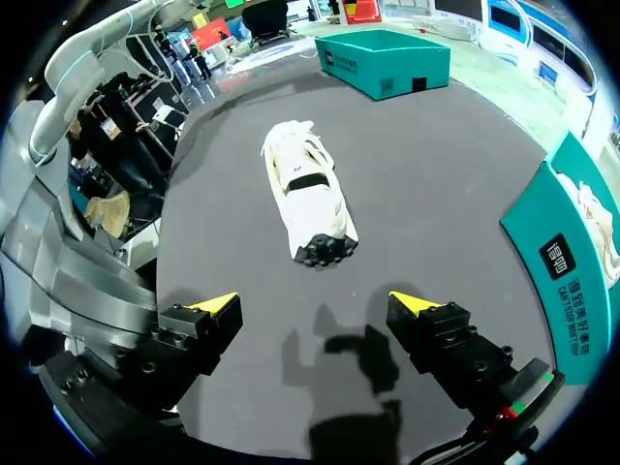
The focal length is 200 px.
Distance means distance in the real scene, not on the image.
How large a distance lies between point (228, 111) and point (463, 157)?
2.390ft

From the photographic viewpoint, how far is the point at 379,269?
249 millimetres

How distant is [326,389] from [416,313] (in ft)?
0.63

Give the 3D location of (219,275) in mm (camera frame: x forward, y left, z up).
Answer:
(295, 151, -84)

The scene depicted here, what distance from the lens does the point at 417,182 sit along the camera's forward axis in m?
0.30

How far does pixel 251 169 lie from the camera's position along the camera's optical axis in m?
0.41

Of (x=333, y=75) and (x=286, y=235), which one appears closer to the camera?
(x=286, y=235)

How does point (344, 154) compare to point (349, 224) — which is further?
point (344, 154)

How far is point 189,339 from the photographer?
6.0cm

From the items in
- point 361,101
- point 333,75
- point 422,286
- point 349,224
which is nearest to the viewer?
point 422,286

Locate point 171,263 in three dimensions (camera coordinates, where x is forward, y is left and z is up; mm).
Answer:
(330, 281, -79)

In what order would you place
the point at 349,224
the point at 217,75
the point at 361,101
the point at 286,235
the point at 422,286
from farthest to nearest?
the point at 217,75 → the point at 361,101 → the point at 286,235 → the point at 349,224 → the point at 422,286

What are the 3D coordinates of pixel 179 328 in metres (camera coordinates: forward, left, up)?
(0.063, 0.056, -0.044)

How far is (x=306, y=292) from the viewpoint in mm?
255

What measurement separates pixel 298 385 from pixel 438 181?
1.186ft

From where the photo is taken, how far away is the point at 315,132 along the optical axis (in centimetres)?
42.0

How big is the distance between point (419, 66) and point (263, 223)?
1.805ft

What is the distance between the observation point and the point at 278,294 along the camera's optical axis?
0.857 ft

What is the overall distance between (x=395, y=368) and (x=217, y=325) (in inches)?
8.27

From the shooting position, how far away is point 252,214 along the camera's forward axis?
0.34 meters

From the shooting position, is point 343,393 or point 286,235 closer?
point 343,393

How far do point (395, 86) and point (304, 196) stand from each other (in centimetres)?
42.9

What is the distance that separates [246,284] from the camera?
10.94 inches
